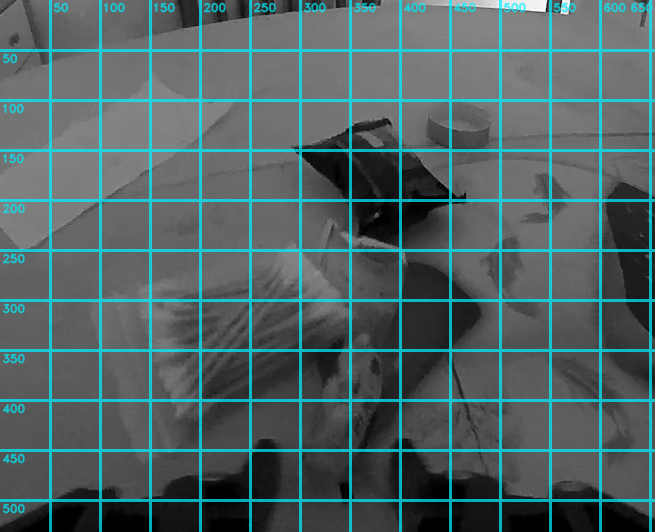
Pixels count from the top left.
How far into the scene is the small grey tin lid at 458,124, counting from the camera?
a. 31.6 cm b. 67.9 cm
a
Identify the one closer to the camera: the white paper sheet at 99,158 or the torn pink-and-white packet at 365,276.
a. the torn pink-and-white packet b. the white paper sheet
a
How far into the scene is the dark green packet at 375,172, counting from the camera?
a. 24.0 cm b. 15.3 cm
a
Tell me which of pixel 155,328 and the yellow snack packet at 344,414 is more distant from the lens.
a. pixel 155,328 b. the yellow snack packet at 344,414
a
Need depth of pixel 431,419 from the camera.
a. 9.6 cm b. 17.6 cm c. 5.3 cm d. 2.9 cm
b
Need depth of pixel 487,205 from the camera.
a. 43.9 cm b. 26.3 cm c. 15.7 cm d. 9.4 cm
b
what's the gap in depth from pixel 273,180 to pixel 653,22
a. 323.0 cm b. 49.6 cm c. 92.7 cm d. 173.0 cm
d
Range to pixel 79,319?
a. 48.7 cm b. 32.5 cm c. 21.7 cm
c
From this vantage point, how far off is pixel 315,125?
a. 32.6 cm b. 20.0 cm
a
